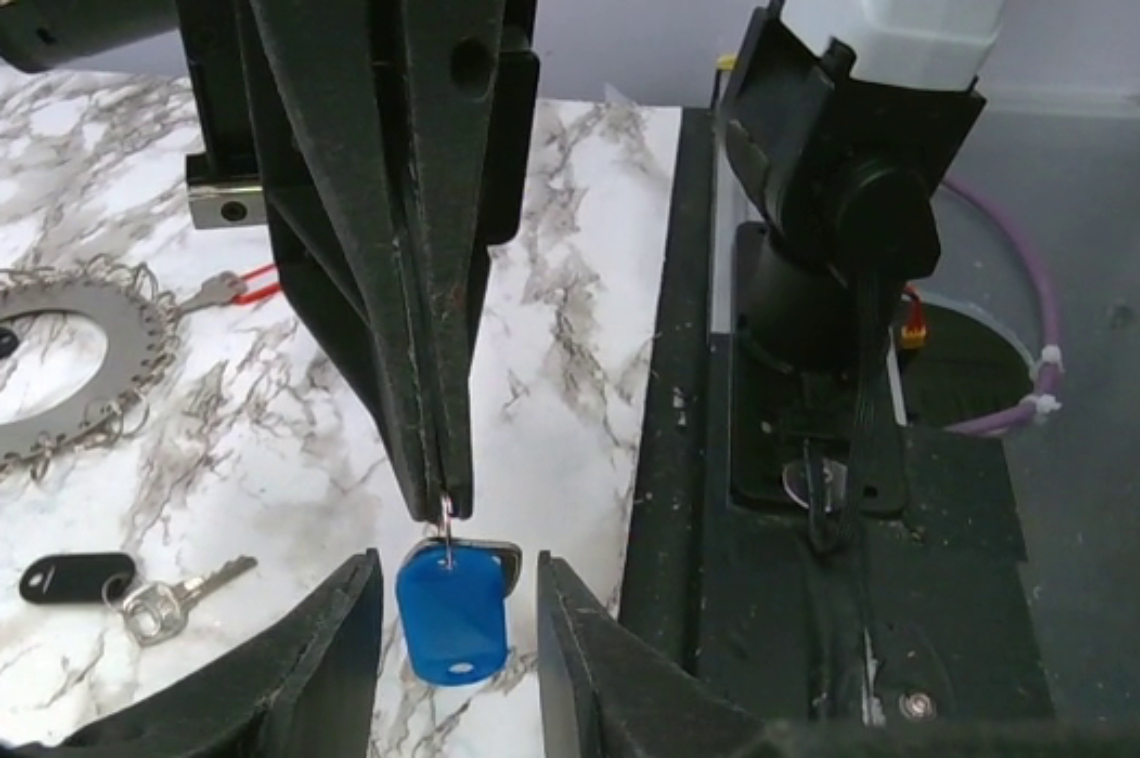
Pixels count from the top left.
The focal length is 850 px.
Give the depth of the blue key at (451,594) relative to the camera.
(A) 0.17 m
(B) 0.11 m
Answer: (A)
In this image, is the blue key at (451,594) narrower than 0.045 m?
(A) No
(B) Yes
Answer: (B)
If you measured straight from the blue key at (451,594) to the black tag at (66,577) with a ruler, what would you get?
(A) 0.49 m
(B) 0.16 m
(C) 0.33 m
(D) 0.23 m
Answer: (D)
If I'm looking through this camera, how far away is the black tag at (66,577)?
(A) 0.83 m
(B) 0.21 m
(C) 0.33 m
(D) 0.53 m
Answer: (C)
